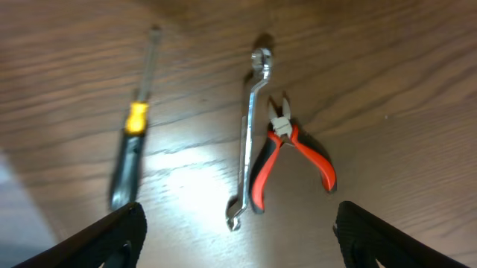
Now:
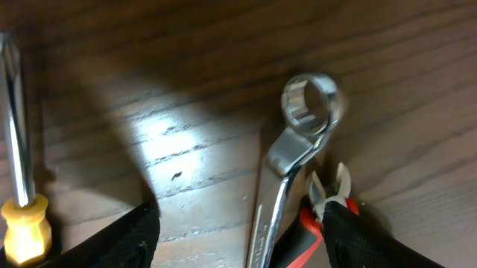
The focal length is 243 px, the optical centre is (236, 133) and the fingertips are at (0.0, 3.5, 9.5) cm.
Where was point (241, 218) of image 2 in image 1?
[235, 135]
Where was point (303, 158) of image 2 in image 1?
[260, 84]
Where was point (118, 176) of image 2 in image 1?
[177, 98]
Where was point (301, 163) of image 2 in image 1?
[259, 87]
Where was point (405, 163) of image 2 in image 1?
[325, 107]
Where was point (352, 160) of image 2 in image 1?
[291, 101]
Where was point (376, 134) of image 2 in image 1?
[302, 86]
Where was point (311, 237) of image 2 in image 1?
[273, 144]
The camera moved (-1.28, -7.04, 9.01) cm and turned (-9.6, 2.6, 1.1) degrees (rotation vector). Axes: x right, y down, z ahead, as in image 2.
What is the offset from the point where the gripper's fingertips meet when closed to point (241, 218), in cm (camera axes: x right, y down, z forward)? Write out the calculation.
Match in image 1: (235, 135)
Lens distortion: small
Corrected for the turn = (235, 135) rotated by (9.6, -2.6, -1.1) degrees = (223, 94)
Shift in y = 94 - 218 = -124 px
Pixels from centre = 94 - 133 = -39 px
Depth = (focal length * move down - pixels from centre * move ahead) / shift = (243 * (-7.04) - (-39) * 9.01) / (-124) = (-1710.72 - (-351.39)) / (-124) = -1359.33 / (-124) = 11.0 cm
Right of the camera = (x - centre x) * depth / focal length = (241 - 236) * 11.0 / 243 = 0.2 cm
Down from the camera = (y - centre y) * depth / focal length = (218 - 133) * 11.0 / 243 = 3.8 cm
From the fingertips = (right, down, depth) - fingertips = (0.2, 3.8, 11.0) - (0.0, 3.5, 9.5) = (0.2, 0.3, 1.5) cm
If I closed now, would that point be between the fingertips? maybe
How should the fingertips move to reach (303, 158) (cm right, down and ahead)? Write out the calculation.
Match in image 1: (260, 84)
Lens distortion: small
Corrected for the turn = (260, 84) rotated by (9.6, -2.6, -1.1) degrees = (248, 40)
Shift in y = 40 - 158 = -118 px
Pixels from centre = 40 - 133 = -93 px
Depth = (focal length * move down - pixels from centre * move ahead) / shift = (243 * (-7.04) - (-93) * 9.01) / (-118) = (-1710.72 - (-837.93)) / (-118) = -872.79 / (-118) = 7.4 cm
Right of the camera = (x - centre x) * depth / focal length = (303 - 236) * 7.4 / 243 = 2.0 cm
Down from the camera = (y - centre y) * depth / focal length = (158 - 133) * 7.4 / 243 = 0.8 cm
From the fingertips = (right, down, depth) - fingertips = (2.0, 0.8, 7.4) - (0.0, 3.5, 9.5) = (2.0, -2.7, -2.1) cm
If I closed now, would that point be between the fingertips? no
